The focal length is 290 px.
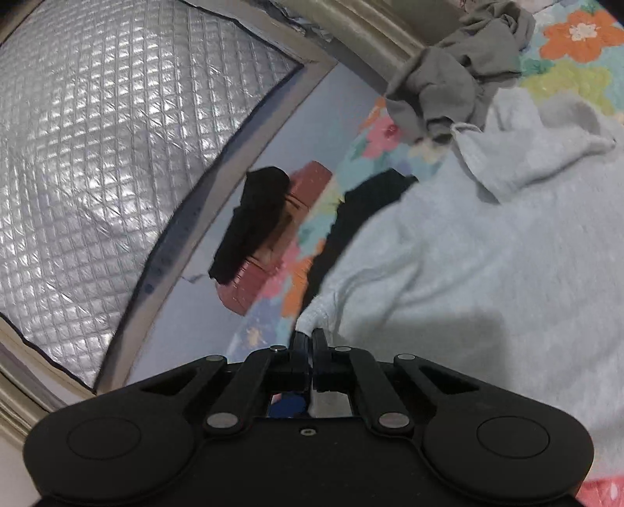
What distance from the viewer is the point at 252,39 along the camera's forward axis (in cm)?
84.2

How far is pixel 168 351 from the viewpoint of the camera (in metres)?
0.89

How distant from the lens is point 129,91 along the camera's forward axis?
718 millimetres

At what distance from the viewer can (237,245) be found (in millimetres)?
642

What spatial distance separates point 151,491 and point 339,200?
535 mm

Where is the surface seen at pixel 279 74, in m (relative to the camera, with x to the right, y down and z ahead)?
(-0.105, -0.721, 0.895)

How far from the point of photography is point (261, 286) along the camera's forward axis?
66.1 centimetres

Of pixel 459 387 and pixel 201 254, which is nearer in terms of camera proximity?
pixel 459 387

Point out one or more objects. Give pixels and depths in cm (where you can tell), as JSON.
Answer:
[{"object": "floral bed", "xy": [577, 35]}, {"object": "light blue sweater", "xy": [487, 249], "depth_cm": 18.3}]

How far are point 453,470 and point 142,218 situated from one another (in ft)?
3.03

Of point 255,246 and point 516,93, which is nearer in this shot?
point 516,93

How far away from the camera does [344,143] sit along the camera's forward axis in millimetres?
1038

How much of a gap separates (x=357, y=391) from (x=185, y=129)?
984 millimetres

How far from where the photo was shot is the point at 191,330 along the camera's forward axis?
912 millimetres

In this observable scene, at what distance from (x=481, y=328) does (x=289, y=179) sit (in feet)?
2.17

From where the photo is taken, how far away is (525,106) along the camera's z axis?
8.05 inches

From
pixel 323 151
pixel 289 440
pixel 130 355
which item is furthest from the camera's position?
pixel 323 151

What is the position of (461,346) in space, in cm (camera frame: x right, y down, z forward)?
(9.1, 4.6, 14.9)
